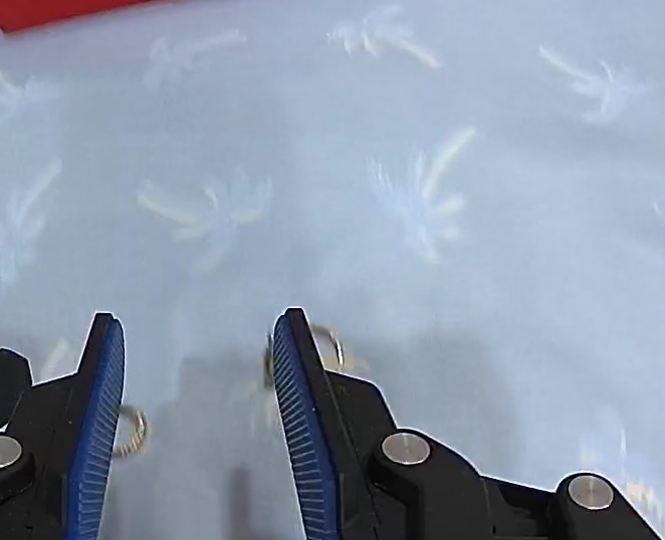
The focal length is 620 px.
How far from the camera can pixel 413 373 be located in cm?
18.6

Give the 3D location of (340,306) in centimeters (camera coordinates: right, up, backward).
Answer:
(0.3, -1.2, -20.0)

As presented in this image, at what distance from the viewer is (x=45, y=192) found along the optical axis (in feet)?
0.765

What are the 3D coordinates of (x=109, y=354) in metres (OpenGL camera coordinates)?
(-0.039, -0.016, -0.106)

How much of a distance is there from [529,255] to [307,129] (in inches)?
3.83

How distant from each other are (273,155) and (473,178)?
0.247ft

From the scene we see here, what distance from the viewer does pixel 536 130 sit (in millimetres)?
226

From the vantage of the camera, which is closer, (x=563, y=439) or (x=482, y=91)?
(x=563, y=439)

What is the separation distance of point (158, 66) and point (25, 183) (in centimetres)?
8.1

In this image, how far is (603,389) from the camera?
0.579 ft

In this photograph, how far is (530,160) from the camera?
0.220 meters

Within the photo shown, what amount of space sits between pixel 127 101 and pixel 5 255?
0.282 ft

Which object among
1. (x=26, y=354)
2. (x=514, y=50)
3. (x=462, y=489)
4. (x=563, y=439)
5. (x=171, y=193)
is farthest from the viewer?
(x=514, y=50)

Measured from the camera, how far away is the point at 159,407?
0.188m

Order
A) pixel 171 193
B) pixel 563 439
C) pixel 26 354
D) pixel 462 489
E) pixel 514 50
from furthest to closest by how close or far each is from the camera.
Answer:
pixel 514 50 → pixel 171 193 → pixel 26 354 → pixel 563 439 → pixel 462 489

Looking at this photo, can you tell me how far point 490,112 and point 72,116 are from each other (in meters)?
0.178

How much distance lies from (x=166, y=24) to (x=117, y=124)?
0.069m

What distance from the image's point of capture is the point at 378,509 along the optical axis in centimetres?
7.7

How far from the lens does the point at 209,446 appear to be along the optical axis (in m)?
0.180

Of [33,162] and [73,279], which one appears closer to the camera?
[73,279]

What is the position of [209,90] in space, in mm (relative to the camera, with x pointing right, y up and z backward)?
(-51, 76, -252)

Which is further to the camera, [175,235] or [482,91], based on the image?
[482,91]

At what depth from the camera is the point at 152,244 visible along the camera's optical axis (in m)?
0.217
